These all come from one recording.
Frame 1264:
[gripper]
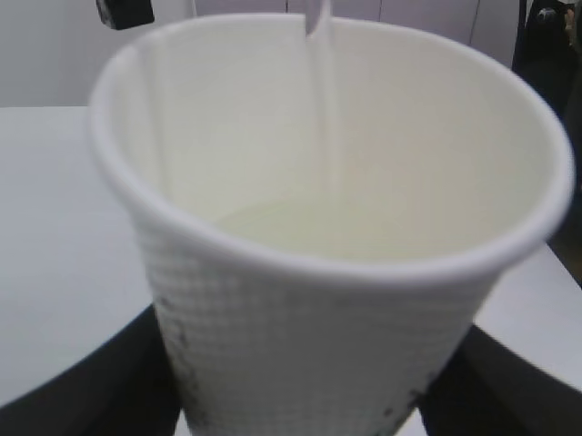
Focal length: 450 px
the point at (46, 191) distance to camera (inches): 17
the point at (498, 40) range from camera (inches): 46
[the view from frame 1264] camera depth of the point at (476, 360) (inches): 3
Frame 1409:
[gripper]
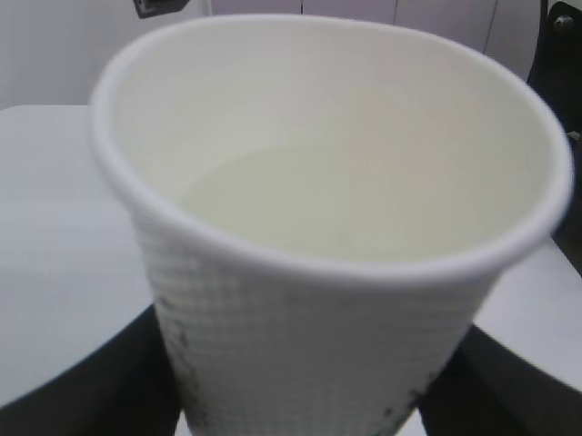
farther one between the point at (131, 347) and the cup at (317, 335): point at (131, 347)
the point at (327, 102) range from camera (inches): 5
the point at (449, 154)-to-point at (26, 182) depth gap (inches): 14
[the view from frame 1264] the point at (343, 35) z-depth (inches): 4
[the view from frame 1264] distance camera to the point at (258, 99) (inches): 5
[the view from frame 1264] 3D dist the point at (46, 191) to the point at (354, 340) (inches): 18
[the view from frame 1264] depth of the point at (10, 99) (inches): 27
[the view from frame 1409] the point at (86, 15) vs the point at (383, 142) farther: point at (86, 15)
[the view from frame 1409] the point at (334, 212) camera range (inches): 5
